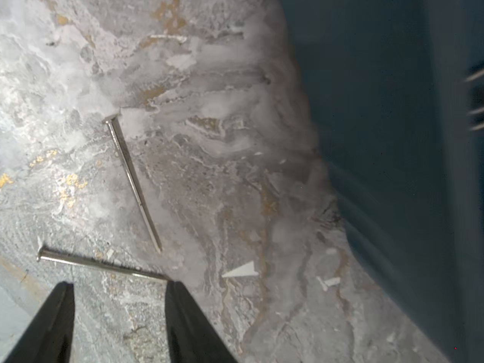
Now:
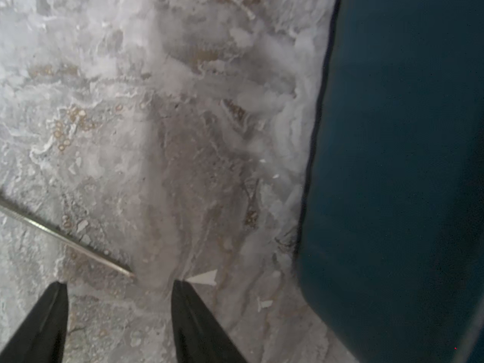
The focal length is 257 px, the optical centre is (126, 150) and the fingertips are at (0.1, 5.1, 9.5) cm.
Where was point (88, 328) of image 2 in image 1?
[149, 326]
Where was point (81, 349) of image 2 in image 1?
[150, 341]
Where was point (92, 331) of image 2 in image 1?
[153, 327]
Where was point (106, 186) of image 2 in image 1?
[115, 221]
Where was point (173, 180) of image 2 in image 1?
[170, 199]
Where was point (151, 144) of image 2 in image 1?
[137, 179]
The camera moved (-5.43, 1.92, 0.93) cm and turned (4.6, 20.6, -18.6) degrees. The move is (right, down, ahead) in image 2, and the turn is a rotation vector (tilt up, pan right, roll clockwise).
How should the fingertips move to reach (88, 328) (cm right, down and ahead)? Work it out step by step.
In image 1: (149, 326)
Lens distortion: small
With the camera's turn undone = (149, 326) rotated by (-4.6, -20.6, 18.6) degrees = (-16, 355)
Disparity in x = -16 - 88 = -104 px
Pixels from centre = -16 - 126 = -142 px
Depth = (focal length * move right - pixels from centre * move ahead) / disparity = (257 * (-5.43) - (-142) * 0.93) / (-104) = (-1395.51 - (-132.06)) / (-104) = -1263.45 / (-104) = 12.1 cm
Right of the camera ~ -1.8 cm
Down from the camera ~ 7.8 cm
From the fingertips = (right, down, depth) - fingertips = (-1.8, 7.8, 12.1) - (0.1, 5.1, 9.5) = (-1.9, 2.7, 2.6) cm
Would the fingertips close on that exact spot? no
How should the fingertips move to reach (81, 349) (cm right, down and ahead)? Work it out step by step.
In image 1: (150, 341)
Lens distortion: small
With the camera's turn undone = (150, 341) rotated by (-4.6, -20.6, 18.6) degrees = (-22, 374)
Disparity in x = -22 - 81 = -103 px
Pixels from centre = -22 - 126 = -148 px
Depth = (focal length * move right - pixels from centre * move ahead) / disparity = (257 * (-5.43) - (-148) * 0.93) / (-103) = (-1395.51 - (-137.64)) / (-103) = -1257.87 / (-103) = 12.2 cm
Right of the camera ~ -2.1 cm
Down from the camera ~ 8.8 cm
From the fingertips = (right, down, depth) - fingertips = (-2.1, 8.8, 12.2) - (0.1, 5.1, 9.5) = (-2.2, 3.7, 2.7) cm
Would the fingertips close on that exact spot? no
